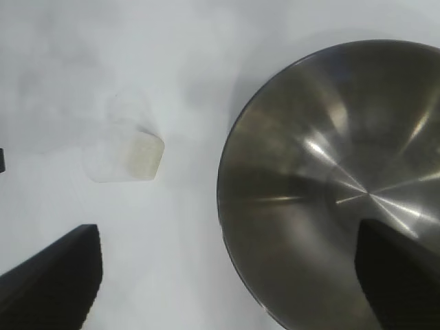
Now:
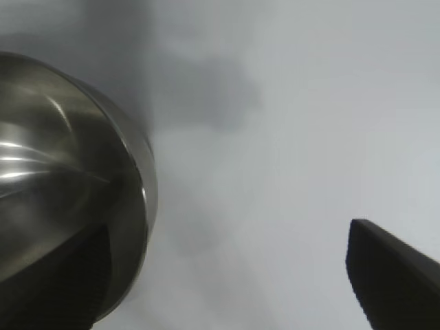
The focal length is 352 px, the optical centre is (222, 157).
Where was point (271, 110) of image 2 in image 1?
out of view
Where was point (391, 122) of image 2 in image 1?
out of view
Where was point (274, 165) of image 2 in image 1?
out of view
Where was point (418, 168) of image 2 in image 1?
out of view
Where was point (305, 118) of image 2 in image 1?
out of view
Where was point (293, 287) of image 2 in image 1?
out of view
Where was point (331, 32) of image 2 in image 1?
out of view
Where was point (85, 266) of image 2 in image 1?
on the gripper
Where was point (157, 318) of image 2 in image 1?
out of view
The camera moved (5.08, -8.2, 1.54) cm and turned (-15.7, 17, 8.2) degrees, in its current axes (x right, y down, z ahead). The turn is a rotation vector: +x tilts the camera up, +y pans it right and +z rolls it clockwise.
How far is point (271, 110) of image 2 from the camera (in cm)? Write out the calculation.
Match in image 1: out of view, so can't triangulate
Depth: about 27.9 cm
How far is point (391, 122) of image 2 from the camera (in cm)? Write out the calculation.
Match in image 1: out of view, so can't triangulate
Depth: about 26.4 cm
